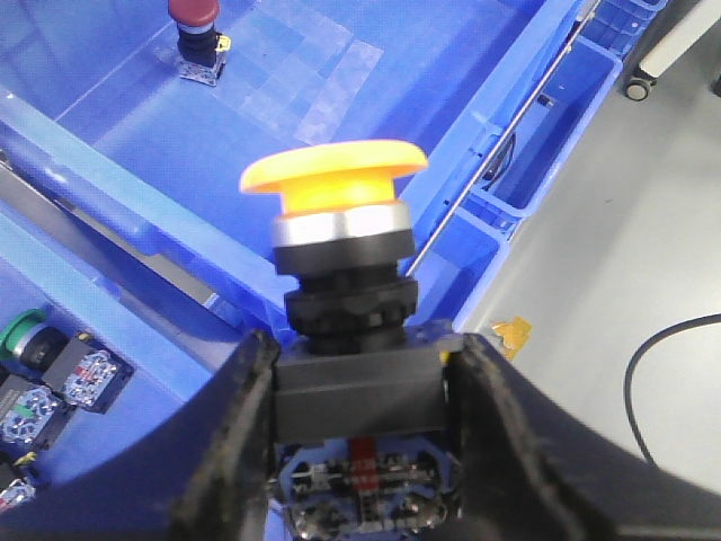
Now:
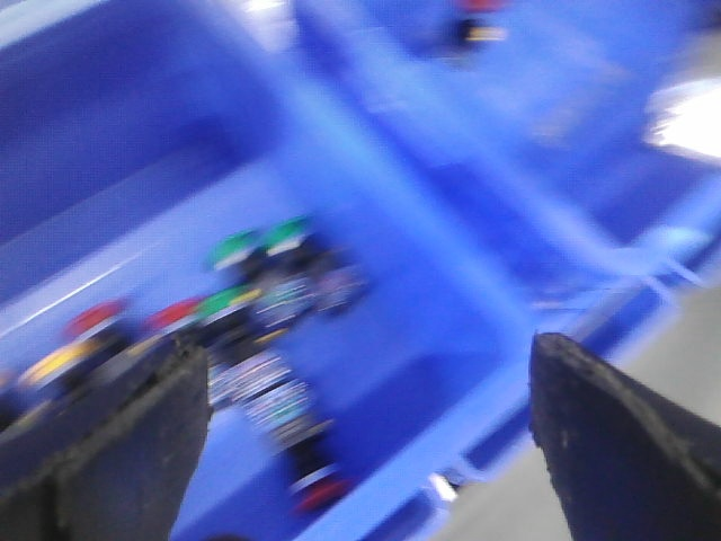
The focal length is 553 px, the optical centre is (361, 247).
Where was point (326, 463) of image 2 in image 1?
out of view
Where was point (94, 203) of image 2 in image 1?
out of view
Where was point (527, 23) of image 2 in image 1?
[269, 18]
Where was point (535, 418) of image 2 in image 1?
on the gripper
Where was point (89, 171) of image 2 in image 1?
out of view
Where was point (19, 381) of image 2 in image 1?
out of view
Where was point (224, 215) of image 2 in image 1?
out of view
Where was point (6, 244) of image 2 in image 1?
out of view
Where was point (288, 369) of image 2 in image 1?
hidden
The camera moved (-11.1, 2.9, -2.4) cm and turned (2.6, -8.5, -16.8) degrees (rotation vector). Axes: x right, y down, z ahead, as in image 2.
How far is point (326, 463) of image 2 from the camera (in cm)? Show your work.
Match in image 1: out of view, so can't triangulate
Depth by eye ≈ 36.5 cm
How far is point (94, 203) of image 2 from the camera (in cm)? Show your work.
Match in image 1: out of view, so can't triangulate
Depth by eye ≈ 44.2 cm
